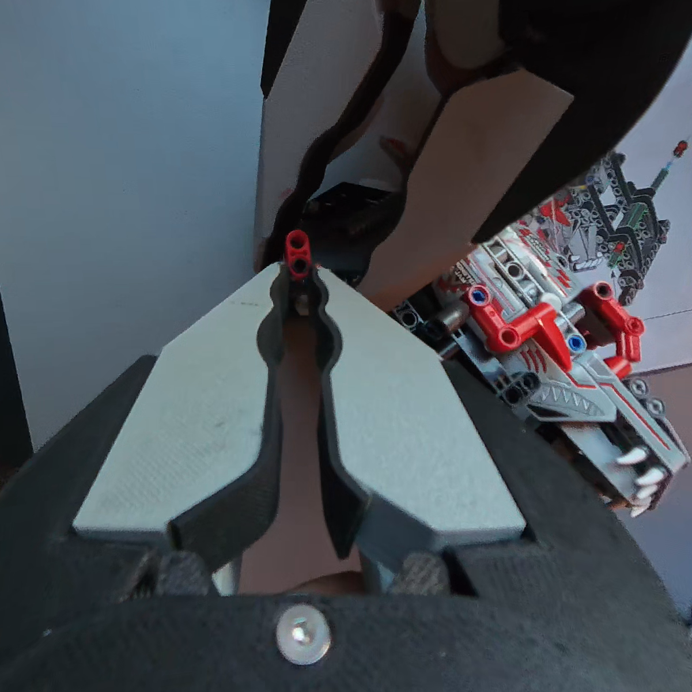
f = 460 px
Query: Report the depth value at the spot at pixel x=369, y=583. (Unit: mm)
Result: roughly 231 mm
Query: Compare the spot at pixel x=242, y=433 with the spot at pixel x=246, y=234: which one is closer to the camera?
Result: the spot at pixel x=242, y=433
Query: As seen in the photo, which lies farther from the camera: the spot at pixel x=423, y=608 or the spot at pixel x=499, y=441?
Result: the spot at pixel x=499, y=441
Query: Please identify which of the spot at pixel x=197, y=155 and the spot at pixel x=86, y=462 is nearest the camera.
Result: the spot at pixel x=86, y=462
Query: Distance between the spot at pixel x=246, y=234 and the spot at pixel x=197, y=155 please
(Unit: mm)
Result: roughly 41 mm
